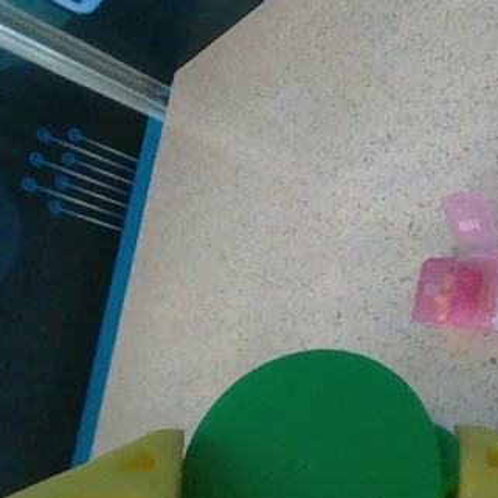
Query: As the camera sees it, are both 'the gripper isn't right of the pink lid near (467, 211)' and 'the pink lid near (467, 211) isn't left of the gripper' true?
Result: yes
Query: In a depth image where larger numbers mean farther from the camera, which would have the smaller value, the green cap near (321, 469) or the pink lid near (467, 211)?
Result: the green cap
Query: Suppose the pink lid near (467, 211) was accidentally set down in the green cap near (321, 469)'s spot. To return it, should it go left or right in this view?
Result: right
